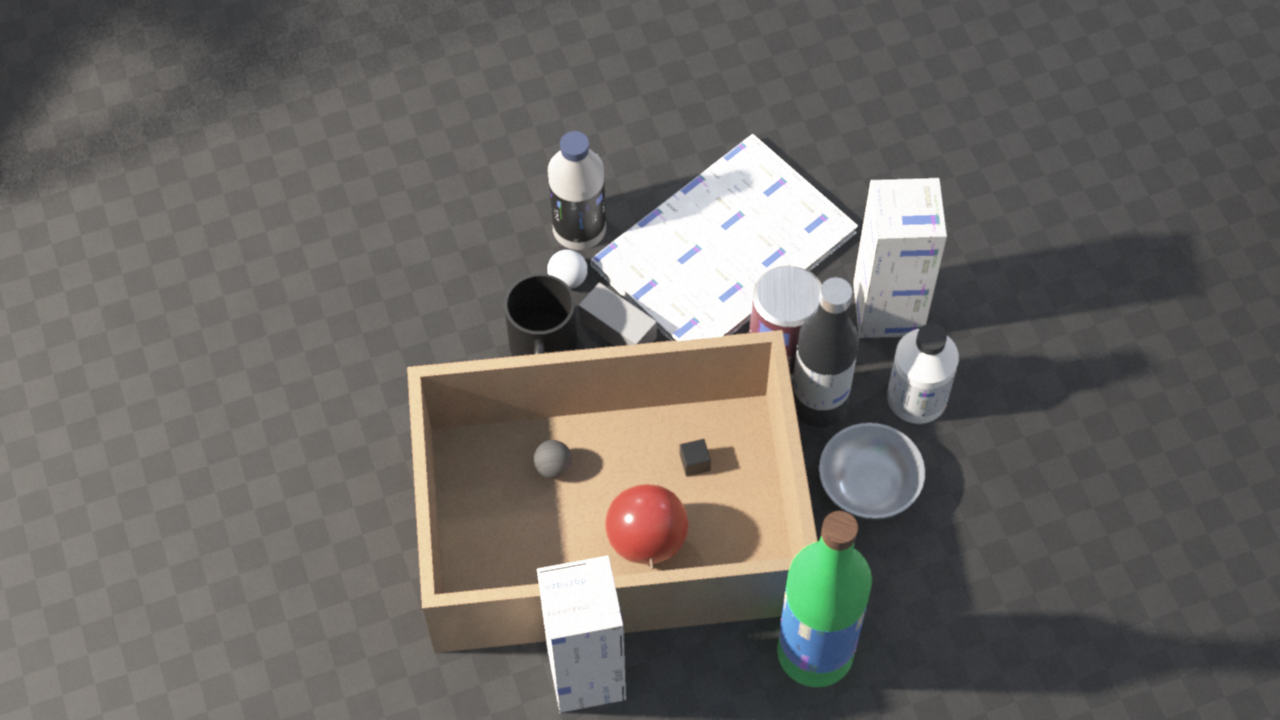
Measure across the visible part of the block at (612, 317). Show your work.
Physical span ≈ 8.4 cm
Endpoints: (585, 299), (649, 342)
Span in pixels = √((649 − 585)² + (342 − 299)²) = 77 px
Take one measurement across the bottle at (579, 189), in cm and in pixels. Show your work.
Physical span ≈ 5.7 cm
Endpoints: (550, 192), (604, 188)
Span in pixels = √((604 − 550)² + (192 − 188)²) = 54 px
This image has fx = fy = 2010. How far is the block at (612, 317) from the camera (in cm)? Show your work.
Depth = focal length × physical span ÷ span in pixels = 2010 × 8.4 ÷ 77 = 219.3 cm
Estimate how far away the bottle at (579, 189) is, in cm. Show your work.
Depth = focal length × physical span ÷ span in pixels = 2010 × 5.7 ÷ 54 = 212.2 cm
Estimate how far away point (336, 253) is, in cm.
222.7
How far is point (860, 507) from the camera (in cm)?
206.9
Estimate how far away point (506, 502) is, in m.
2.08
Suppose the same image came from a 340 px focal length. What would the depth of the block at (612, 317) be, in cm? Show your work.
Depth = focal length × physical span ÷ span in pixels = 340 × 8.4 ÷ 77 = 37.1 cm
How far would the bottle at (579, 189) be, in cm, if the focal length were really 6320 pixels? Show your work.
Depth = focal length × physical span ÷ span in pixels = 6320 × 5.7 ÷ 54 = 667.1 cm
